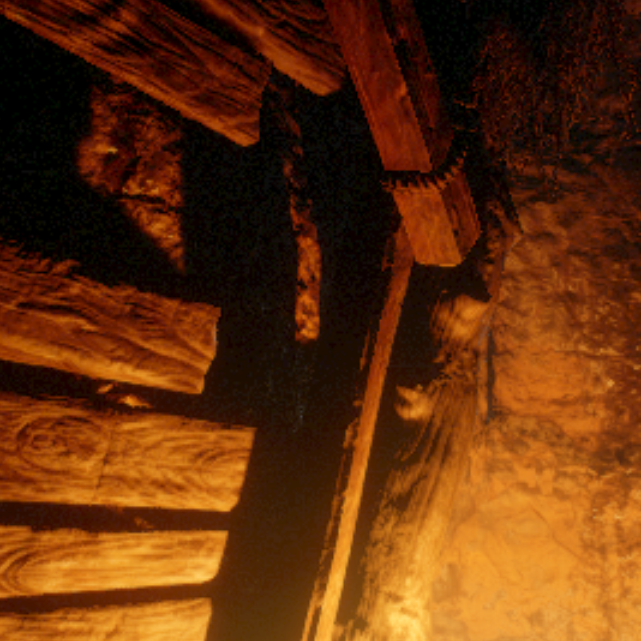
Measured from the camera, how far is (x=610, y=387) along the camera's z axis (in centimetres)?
392

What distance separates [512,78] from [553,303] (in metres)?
1.63

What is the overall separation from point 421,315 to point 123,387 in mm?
1034

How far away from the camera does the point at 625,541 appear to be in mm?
3774

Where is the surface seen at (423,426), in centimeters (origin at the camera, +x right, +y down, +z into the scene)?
(33, 33, 258)

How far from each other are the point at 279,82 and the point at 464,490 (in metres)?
2.21

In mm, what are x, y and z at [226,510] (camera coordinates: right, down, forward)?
(-274, 527, 2263)

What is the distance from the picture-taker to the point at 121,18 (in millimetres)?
1739

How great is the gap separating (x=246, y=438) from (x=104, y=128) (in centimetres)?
99

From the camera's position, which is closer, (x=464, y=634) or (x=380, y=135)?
(x=380, y=135)

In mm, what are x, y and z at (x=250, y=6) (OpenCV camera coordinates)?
(-197, -883, 2047)

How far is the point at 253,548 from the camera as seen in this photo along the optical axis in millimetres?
2361

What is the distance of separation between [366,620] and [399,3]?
187cm

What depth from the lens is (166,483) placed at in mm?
2059

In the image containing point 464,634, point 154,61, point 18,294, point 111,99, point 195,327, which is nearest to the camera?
point 18,294

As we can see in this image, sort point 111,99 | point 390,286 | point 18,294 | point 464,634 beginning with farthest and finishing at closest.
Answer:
point 464,634
point 390,286
point 111,99
point 18,294

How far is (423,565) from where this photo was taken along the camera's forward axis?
101 inches

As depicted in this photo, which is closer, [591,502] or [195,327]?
[195,327]

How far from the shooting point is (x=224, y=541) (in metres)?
2.26

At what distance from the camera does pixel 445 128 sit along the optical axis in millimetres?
2225

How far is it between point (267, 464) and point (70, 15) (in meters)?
1.38

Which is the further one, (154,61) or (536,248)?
(536,248)

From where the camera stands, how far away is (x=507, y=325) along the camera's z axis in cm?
406
